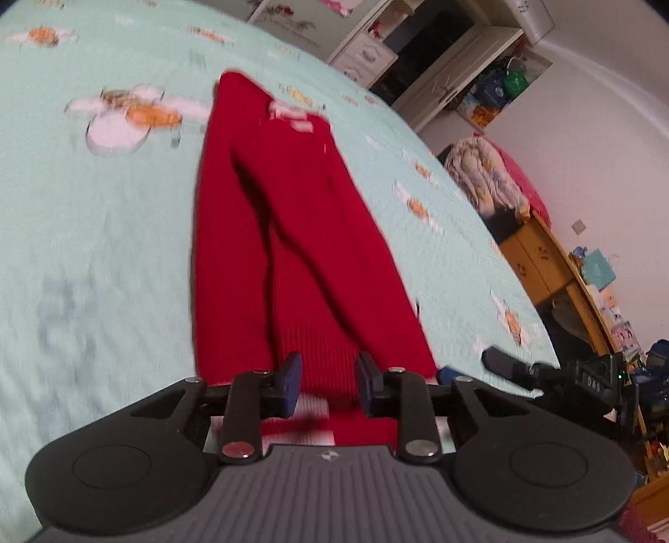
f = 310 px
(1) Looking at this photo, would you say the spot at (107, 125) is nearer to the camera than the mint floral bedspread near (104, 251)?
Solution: nope
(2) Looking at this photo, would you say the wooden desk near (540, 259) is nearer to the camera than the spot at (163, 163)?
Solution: nope
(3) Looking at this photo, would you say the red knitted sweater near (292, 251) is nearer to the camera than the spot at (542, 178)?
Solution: yep
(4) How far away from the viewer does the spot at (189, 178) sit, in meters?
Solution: 0.241m
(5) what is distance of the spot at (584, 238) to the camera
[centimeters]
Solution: 153.8cm
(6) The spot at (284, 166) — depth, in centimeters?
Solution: 28.3cm
